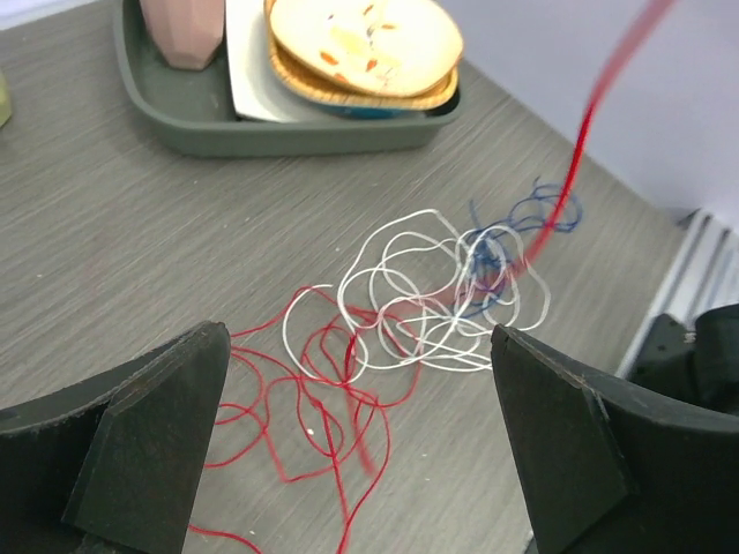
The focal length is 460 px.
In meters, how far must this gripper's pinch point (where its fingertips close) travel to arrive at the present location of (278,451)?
0.240

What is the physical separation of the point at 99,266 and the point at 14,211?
8.8cm

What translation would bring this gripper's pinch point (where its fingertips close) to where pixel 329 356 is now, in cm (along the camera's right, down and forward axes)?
(-3.2, 4.8, 24.3)

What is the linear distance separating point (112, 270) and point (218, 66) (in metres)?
0.270

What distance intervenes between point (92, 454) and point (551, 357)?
9.7cm

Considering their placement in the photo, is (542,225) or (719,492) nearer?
(719,492)

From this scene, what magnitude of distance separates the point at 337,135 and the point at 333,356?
0.719 feet

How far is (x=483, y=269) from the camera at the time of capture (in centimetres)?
47.8

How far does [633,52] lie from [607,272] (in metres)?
0.274

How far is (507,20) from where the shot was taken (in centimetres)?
61.4

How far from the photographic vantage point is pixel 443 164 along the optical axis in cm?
53.4

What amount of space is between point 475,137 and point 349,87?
0.210m

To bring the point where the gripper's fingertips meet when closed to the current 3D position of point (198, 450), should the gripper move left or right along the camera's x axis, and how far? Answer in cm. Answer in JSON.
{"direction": "left", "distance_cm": 4.4}

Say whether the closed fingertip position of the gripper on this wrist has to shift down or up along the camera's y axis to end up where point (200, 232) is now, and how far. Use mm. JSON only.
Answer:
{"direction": "up", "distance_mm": 61}

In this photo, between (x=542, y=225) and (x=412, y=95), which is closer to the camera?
(x=412, y=95)

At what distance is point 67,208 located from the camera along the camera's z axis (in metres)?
0.394

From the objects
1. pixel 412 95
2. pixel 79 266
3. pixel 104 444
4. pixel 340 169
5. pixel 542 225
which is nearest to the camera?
pixel 104 444

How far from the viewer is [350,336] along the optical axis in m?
0.407

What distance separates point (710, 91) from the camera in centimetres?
52.3

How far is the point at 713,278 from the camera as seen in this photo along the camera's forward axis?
56.3 centimetres

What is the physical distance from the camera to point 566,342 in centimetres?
46.2

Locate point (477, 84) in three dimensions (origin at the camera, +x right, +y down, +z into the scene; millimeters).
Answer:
(147, -268, 621)

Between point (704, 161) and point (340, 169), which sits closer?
point (340, 169)

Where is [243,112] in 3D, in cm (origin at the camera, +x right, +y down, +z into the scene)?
(-12.3, -16.2, 43.7)

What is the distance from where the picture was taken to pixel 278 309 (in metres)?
0.401

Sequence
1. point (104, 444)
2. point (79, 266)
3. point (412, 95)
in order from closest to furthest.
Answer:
point (104, 444)
point (79, 266)
point (412, 95)

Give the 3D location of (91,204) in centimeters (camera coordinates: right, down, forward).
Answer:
(-24.9, -6.7, 40.2)
